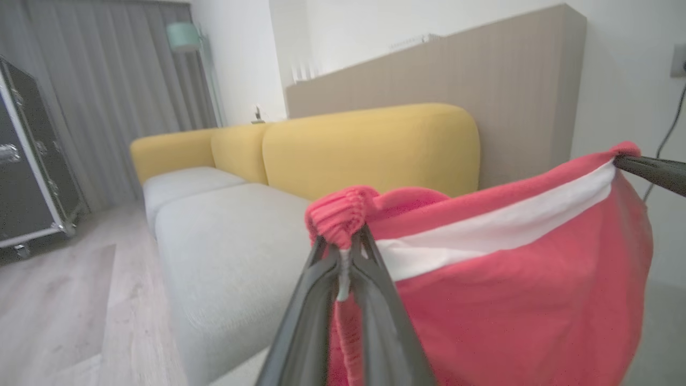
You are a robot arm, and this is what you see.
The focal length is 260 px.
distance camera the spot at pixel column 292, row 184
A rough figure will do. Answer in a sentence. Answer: That's 130 centimeters.
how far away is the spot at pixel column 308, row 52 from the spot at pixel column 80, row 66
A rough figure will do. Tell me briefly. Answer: Around 234 centimeters, point to point.
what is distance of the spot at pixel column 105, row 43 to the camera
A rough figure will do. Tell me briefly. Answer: About 241 centimeters from the camera.
